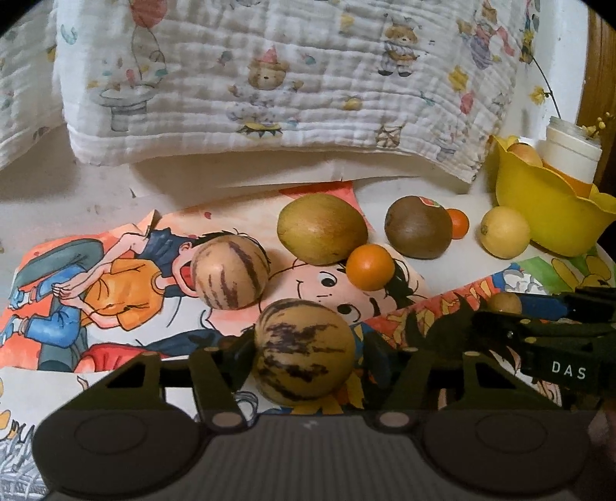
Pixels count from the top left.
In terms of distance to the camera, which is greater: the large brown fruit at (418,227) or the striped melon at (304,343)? the large brown fruit
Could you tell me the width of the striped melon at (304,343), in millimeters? approx. 44 millimeters
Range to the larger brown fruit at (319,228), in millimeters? approx. 200 millimeters
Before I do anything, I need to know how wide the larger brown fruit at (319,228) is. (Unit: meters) approx. 0.058 meters
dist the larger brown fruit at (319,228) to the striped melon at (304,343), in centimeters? approx. 10.3 centimeters
